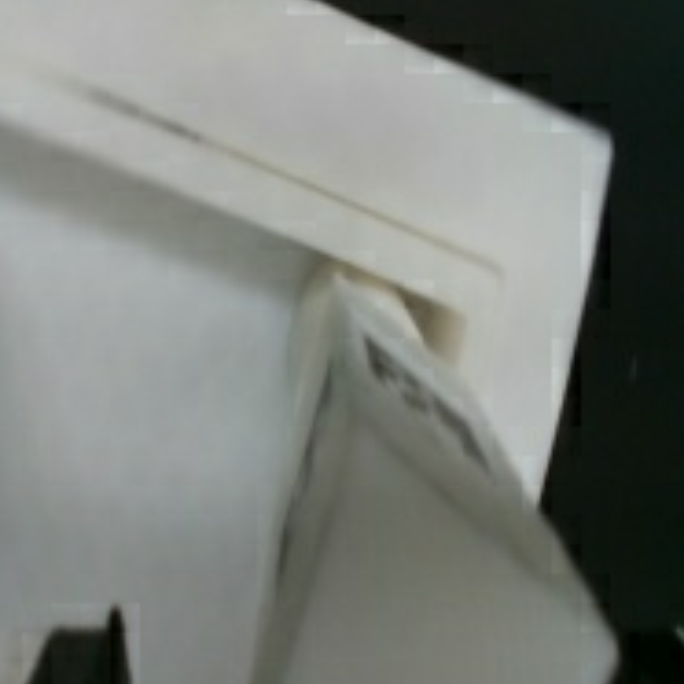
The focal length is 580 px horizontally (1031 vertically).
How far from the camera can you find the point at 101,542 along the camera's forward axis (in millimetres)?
159

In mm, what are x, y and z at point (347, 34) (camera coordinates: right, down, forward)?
(1, -35, 120)

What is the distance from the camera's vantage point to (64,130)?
11.5cm

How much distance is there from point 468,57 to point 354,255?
50mm

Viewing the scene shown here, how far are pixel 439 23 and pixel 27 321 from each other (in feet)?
0.372

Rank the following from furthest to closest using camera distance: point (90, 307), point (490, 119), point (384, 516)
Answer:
1. point (90, 307)
2. point (490, 119)
3. point (384, 516)

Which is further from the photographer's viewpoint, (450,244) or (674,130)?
(674,130)

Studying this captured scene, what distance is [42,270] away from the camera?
144 millimetres

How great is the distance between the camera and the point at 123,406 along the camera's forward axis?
6.04 inches

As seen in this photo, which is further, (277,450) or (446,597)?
(277,450)

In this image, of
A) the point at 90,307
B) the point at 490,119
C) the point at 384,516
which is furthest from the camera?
the point at 90,307

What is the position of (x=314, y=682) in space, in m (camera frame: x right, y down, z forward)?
(-0.003, 0.021, 0.063)

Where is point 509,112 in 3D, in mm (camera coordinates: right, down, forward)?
(36, -28, 128)

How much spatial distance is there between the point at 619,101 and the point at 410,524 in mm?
129

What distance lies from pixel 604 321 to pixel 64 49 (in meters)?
0.146

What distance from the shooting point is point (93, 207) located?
14.3cm

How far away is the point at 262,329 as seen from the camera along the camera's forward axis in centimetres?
15.5

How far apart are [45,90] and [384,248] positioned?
0.071 meters

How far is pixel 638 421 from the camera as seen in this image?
0.179 m

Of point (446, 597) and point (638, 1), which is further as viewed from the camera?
point (638, 1)

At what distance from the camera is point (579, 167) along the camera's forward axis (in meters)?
0.132

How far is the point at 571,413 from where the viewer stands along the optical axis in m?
0.176
